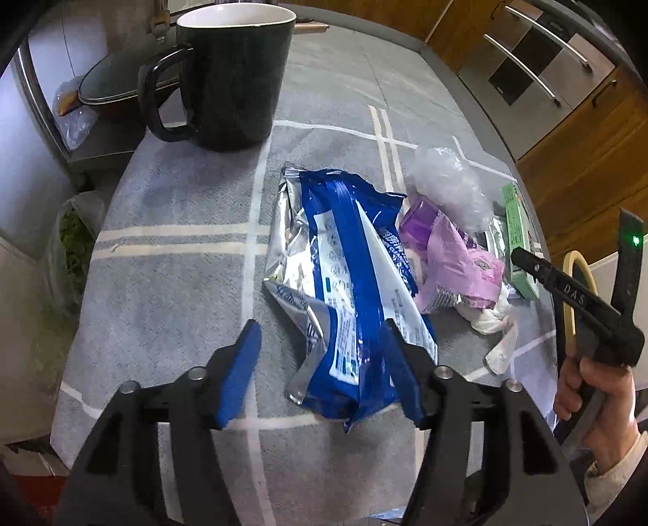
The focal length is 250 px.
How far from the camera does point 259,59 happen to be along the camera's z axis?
0.111m

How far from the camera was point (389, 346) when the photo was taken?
102 mm

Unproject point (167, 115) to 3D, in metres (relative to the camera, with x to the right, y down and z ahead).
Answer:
(-0.154, -0.150, 0.181)

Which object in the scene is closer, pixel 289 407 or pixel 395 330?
pixel 395 330

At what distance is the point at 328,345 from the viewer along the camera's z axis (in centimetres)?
12.1

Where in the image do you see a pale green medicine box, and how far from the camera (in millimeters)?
(519, 239), 206 millimeters

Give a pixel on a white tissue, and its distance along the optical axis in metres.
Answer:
(494, 320), 0.181 metres

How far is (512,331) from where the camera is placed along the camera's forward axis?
175mm

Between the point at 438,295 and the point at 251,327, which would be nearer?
the point at 251,327

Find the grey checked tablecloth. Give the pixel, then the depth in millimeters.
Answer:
(174,259), 143 millimeters

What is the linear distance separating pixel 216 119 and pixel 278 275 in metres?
0.123

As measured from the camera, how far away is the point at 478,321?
18.1 cm

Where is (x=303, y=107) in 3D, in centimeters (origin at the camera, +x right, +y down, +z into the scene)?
(-1.8, -16.4, 22.1)

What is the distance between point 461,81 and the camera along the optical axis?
0.792m

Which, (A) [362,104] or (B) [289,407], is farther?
(A) [362,104]

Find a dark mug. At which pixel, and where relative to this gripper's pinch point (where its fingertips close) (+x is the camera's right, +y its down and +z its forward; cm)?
[231,73], offset (-5.5, -15.4, -1.8)

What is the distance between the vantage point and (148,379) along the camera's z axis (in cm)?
11.3

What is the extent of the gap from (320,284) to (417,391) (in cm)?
8.5

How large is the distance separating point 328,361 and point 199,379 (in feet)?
0.222

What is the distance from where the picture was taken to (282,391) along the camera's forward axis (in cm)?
13.5

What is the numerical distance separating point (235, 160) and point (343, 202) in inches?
3.74
